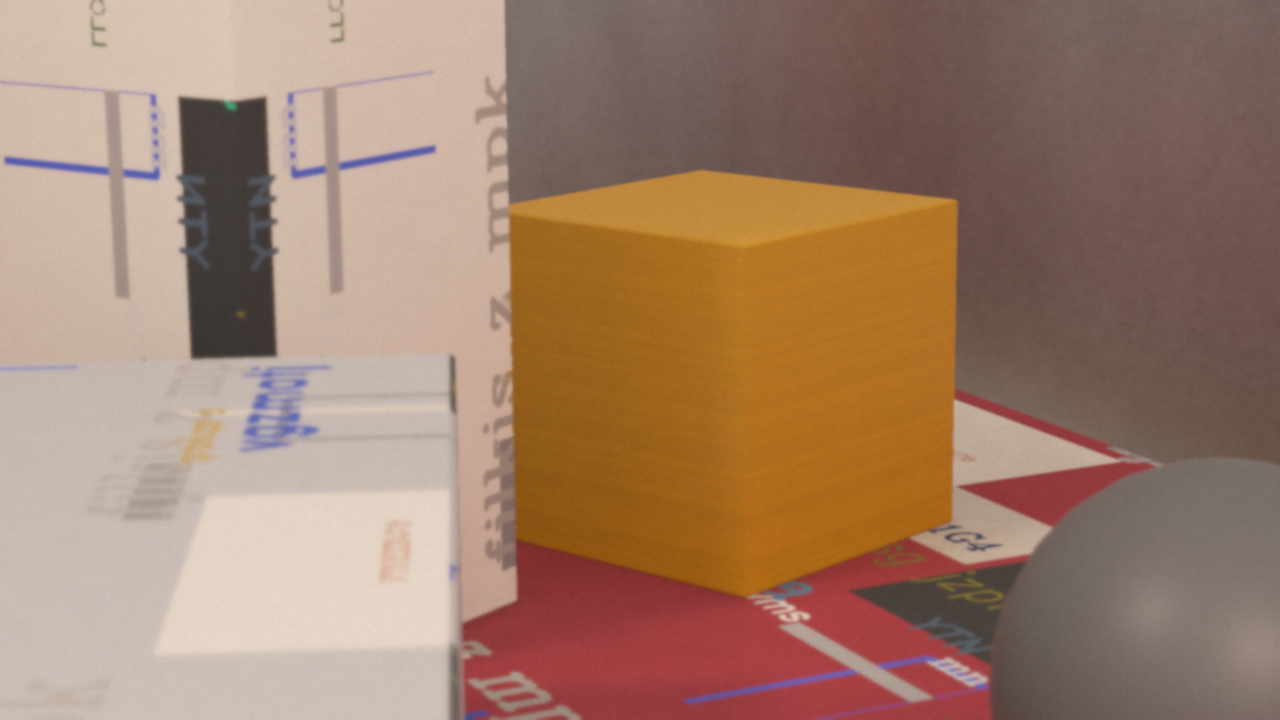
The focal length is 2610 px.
Q: Does the camera see the point at (27, 189) from a shorter distance than the point at (925, 259)?
A) Yes
B) No
A: A
Q: Which has the larger depth value, the block at (731, 375) or the point at (261, 359)?
A) the point at (261, 359)
B) the block at (731, 375)
A: B
Q: Which is nearer to the camera, would you say: the point at (973, 82) or the point at (795, 650)?
A) the point at (973, 82)
B) the point at (795, 650)
A: B
